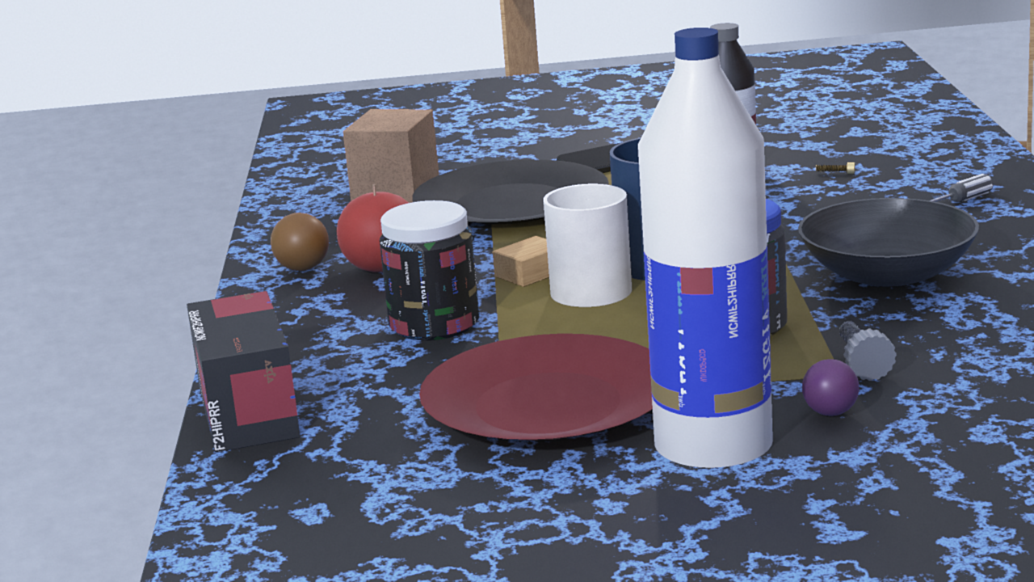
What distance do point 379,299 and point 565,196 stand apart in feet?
0.653

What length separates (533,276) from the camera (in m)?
1.683

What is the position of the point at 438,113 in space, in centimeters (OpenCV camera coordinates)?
(-9.9, -22.3, 227.2)

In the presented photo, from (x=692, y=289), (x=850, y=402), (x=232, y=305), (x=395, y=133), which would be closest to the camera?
(x=692, y=289)

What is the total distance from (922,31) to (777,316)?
16.206 ft

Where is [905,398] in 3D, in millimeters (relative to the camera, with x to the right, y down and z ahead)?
(300, 83, 1393)

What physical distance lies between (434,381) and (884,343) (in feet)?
1.174

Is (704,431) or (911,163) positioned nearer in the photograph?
(704,431)

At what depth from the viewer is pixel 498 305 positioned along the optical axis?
5.385ft

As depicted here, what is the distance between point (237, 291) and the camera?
1.729 m

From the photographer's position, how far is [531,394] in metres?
1.444

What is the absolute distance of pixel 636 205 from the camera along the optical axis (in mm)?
1647

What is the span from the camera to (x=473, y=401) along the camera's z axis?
4.715 ft

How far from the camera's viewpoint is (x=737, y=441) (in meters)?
1.305

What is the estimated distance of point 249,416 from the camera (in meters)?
1.395

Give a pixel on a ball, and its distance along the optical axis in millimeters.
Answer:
(830, 387), 1351 millimeters

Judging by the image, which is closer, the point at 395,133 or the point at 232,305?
the point at 232,305

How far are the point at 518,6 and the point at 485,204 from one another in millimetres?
1063
